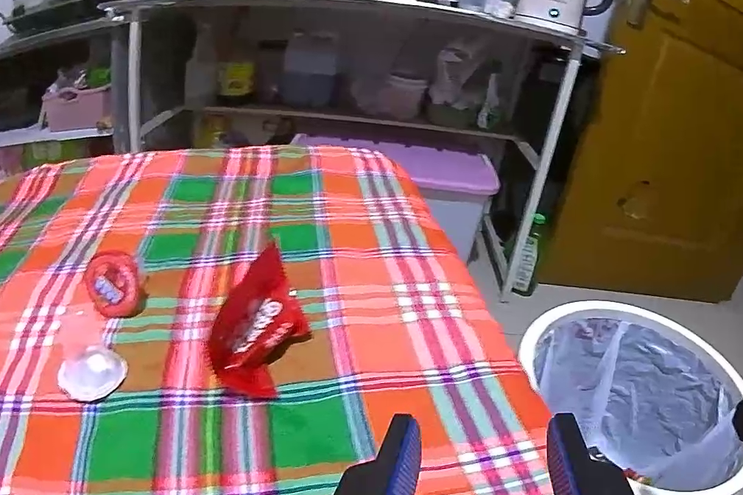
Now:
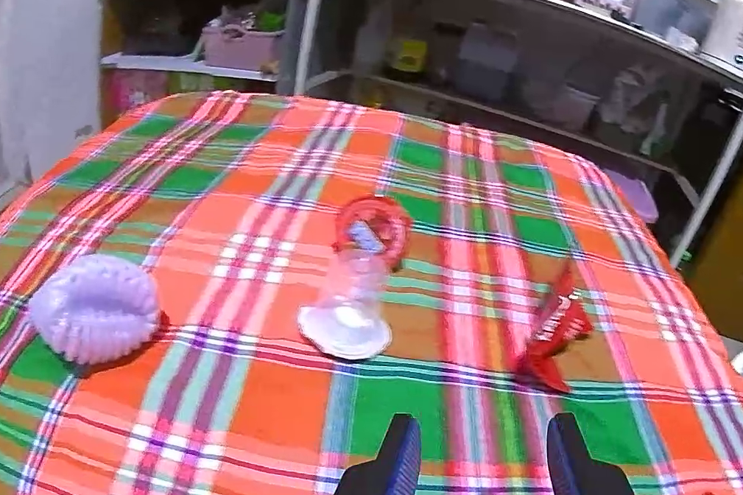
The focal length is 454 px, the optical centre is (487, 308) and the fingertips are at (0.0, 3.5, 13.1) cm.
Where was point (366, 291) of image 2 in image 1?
[112, 337]
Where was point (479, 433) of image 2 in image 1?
[184, 449]
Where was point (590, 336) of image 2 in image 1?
[310, 336]
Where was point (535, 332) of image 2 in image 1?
[237, 345]
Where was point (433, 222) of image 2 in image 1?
[186, 255]
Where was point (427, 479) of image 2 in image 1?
out of view
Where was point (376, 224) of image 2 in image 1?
[111, 275]
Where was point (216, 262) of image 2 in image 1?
[13, 337]
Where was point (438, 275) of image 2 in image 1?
[176, 307]
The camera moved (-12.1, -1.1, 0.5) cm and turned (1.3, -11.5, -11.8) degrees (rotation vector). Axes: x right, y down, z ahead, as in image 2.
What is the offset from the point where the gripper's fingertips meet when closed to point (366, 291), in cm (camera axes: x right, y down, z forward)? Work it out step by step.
Same point in image 1: (112, 337)
Lens distortion: too large to triangulate
Estimated depth ≈ 25.3 cm
Right of the camera ≈ -6.9 cm
Down from the camera ≈ -0.9 cm
From the fingertips = (right, down, depth) - fingertips = (-6.9, -0.9, 25.3) - (0.0, 3.5, 13.1) = (-6.9, -4.4, 12.2) cm
Would closing now pinch that exact spot? no
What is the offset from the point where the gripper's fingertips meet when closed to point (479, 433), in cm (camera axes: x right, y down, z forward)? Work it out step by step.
Same point in image 1: (184, 449)
Lens distortion: too large to triangulate
Estimated depth ≈ 20.4 cm
Right of the camera ≈ -0.4 cm
Down from the camera ≈ 5.8 cm
From the fingertips = (right, down, depth) - fingertips = (-0.4, 5.8, 20.4) - (0.0, 3.5, 13.1) = (-0.4, 2.3, 7.3) cm
Would closing now pinch that exact spot? no
